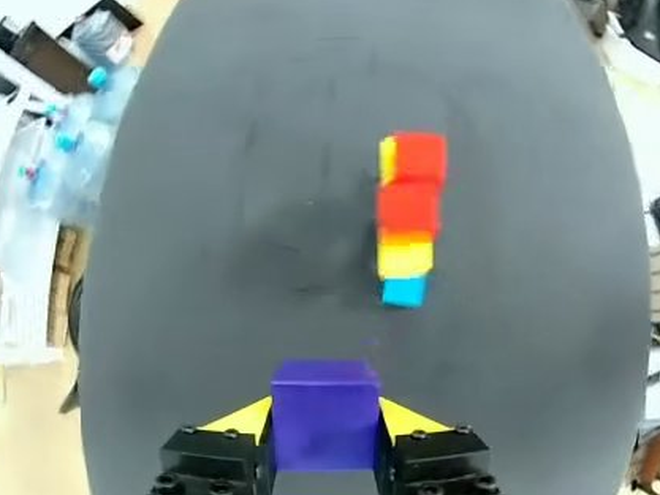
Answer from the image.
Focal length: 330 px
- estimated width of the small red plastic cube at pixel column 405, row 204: 0.034 m
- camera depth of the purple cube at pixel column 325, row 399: 0.089 m
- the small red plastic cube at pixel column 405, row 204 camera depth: 0.176 m
